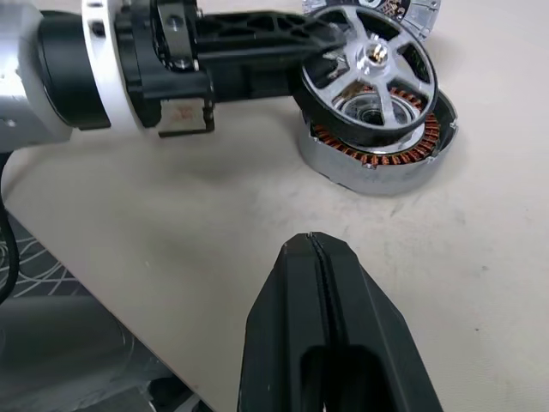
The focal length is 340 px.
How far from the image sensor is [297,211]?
0.194 m

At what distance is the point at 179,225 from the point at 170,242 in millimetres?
11

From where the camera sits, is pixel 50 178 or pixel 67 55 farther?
pixel 50 178

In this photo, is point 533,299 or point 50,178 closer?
point 533,299

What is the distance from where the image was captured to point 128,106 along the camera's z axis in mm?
136

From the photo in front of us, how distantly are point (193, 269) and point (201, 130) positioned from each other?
70 millimetres

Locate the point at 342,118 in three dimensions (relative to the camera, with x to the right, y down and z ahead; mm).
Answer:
(35, -43, 164)

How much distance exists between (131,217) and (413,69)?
0.176m

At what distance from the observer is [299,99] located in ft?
0.551

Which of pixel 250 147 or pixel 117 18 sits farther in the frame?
pixel 250 147

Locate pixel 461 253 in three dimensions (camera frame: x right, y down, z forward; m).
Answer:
(0.100, 0.025, 0.177)

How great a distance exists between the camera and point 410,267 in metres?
0.173

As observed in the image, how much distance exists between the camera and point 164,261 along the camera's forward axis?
0.178 m

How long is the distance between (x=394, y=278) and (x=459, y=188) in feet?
0.247

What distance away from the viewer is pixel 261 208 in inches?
7.72

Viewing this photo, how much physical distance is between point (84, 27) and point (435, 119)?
0.186 m

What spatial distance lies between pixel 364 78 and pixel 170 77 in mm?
93

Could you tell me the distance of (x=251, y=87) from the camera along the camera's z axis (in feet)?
0.536

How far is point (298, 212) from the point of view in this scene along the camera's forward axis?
0.193 meters

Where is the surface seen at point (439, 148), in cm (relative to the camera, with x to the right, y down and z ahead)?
(9.4, -3.2, 18.7)

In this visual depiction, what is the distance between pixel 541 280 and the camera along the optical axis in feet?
0.548
